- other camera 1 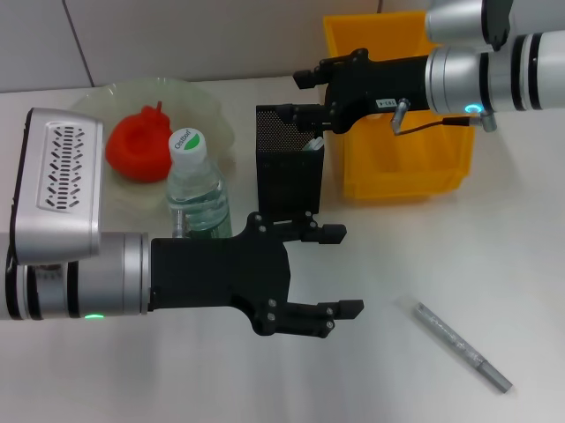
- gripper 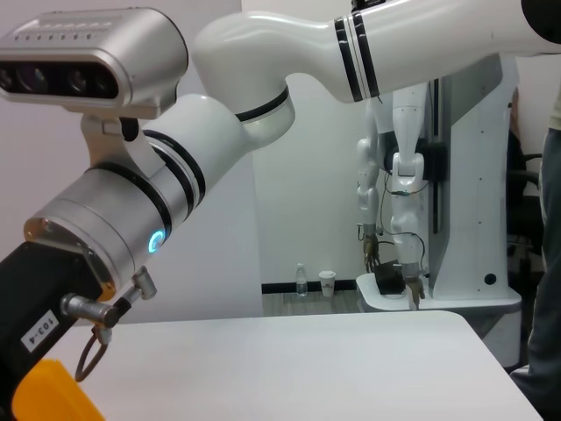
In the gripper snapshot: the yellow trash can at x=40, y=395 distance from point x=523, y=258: 8 feet
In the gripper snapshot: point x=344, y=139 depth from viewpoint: 9 feet
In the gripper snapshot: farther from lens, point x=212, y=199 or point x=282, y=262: point x=282, y=262
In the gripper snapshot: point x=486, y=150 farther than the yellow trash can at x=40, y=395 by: 5 feet
